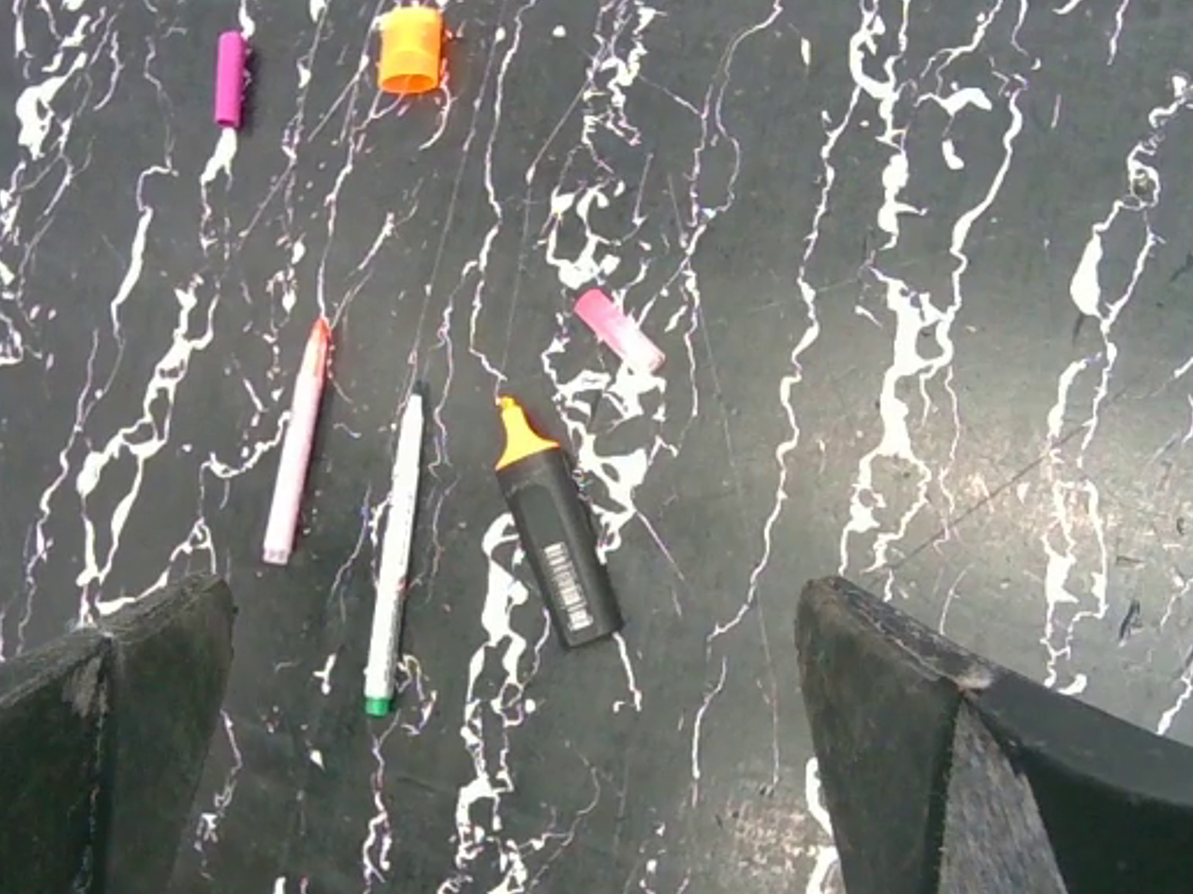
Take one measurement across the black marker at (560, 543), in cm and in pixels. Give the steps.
Real size: about 10.0 cm
Edge pixels: (506, 396), (597, 641)
Apparent size = sqrt((597 - 506)^2 + (641 - 396)^2) = 261 px
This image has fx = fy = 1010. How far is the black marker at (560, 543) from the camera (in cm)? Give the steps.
Depth = focal length * real size / apparent size = 1010 * 10.0 / 261 = 38.7 cm
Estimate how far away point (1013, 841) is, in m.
0.079
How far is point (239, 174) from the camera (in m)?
0.463
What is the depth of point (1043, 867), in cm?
7.4
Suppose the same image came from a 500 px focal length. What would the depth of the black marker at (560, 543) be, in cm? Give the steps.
Depth = focal length * real size / apparent size = 500 * 10.0 / 261 = 19.2 cm
